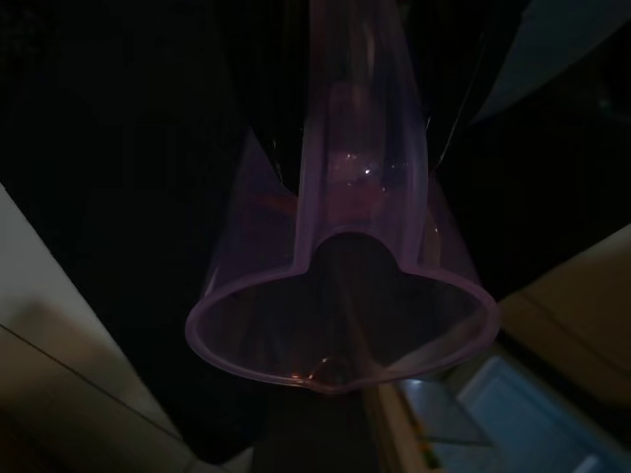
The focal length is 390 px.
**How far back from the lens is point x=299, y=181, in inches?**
About 3.2 inches

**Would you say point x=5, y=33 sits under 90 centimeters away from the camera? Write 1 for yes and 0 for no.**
1

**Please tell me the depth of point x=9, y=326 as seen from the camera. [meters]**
About 0.669 meters

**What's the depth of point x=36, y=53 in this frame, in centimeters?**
About 58.1 centimeters

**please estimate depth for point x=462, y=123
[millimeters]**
About 75 millimeters

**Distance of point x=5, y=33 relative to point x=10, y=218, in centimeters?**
About 27.5 centimeters

